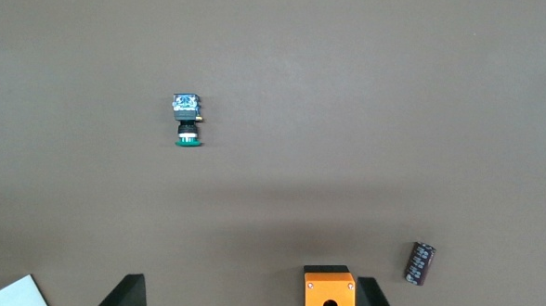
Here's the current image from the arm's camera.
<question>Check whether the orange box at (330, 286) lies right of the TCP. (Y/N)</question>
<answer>Y</answer>
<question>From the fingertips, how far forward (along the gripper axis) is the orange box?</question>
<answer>approximately 34.8 cm</answer>
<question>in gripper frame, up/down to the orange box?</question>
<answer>down: 17.6 cm</answer>
